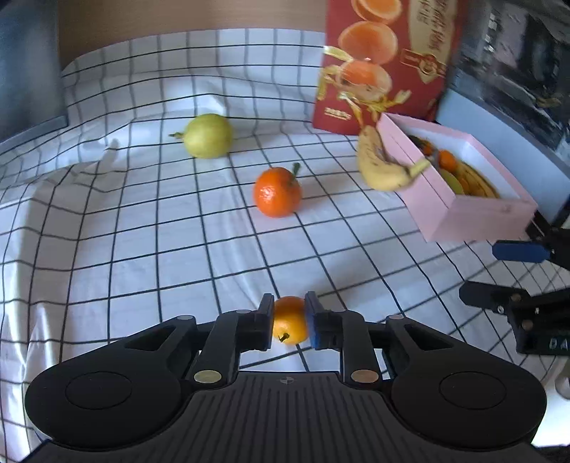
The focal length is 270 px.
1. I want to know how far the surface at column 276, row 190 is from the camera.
235 mm
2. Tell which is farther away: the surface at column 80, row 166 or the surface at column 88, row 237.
the surface at column 80, row 166
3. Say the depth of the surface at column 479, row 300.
135 mm
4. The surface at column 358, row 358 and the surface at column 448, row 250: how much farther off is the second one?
191 mm
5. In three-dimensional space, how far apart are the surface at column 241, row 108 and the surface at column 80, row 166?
249 mm
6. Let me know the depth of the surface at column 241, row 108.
361 mm
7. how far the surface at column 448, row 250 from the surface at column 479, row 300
138 mm
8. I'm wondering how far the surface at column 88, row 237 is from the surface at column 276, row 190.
203 mm
